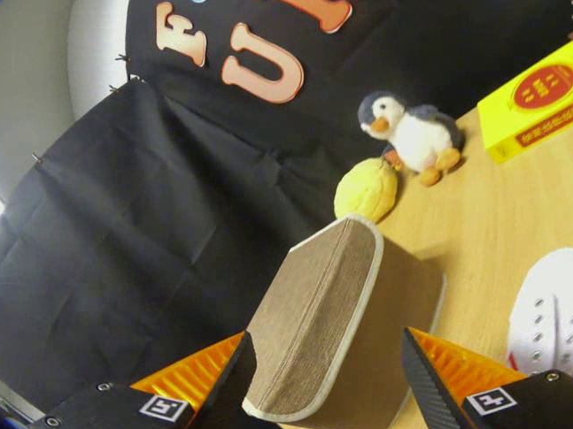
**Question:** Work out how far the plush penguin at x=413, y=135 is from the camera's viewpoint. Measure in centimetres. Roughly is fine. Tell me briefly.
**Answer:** Around 48 centimetres.

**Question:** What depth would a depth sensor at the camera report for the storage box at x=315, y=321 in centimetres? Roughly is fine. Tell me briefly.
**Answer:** It's about 25 centimetres away.

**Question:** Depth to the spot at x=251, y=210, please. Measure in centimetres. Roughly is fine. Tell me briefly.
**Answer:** That's 120 centimetres.

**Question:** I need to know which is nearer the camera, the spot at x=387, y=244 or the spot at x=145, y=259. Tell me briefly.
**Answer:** The spot at x=387, y=244, I think.

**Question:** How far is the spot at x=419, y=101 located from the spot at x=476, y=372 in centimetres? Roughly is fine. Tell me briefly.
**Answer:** Best guess: 79 centimetres.

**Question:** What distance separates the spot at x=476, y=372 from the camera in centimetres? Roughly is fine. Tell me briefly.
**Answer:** Roughly 8 centimetres from the viewpoint.

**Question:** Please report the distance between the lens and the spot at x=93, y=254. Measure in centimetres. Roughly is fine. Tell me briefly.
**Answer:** Close to 91 centimetres.

